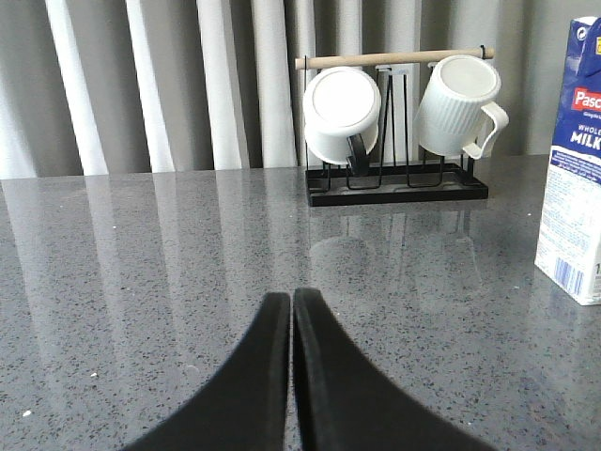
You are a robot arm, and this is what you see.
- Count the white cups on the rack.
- Two cups
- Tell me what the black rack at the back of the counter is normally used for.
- It is normally used for holding dishes, such as cups, while they dry.
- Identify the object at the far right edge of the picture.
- It is a blue and white milk carton.
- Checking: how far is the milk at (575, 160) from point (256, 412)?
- 35.7 centimeters
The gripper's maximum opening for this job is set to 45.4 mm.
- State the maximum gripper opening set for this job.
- The maximum gripper opening is set to 45.4 mm.
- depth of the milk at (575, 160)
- 34.7 centimeters
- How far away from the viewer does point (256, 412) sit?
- 6.6 centimeters
